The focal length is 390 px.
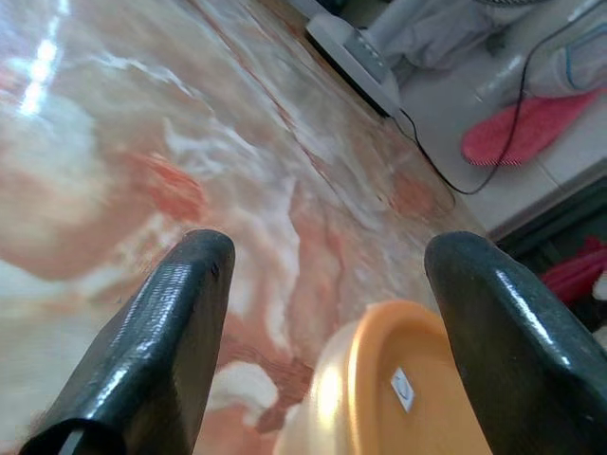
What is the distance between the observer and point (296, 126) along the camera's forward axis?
0.344 m

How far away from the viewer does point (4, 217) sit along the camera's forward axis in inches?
4.80

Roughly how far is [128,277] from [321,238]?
13.8cm

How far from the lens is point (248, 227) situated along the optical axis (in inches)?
8.19

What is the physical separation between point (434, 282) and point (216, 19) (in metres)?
0.363

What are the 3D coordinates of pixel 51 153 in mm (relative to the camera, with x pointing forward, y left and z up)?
(149, 99, 29)

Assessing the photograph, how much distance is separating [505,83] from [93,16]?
78.9 centimetres

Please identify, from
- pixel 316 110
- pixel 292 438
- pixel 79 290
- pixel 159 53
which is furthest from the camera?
pixel 316 110

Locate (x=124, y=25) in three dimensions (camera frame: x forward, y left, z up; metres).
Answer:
(0.242, 0.115, 0.130)

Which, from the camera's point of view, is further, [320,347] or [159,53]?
[159,53]

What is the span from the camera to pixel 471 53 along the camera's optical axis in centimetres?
82.9

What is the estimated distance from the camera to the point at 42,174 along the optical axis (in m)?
0.140

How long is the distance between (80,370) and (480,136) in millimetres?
822

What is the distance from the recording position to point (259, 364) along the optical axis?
157 millimetres

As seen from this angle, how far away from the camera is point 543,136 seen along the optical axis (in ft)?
2.341

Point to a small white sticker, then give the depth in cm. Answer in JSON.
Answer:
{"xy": [403, 387], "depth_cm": 12.7}

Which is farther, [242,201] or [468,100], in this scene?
[468,100]

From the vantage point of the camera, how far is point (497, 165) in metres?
0.747
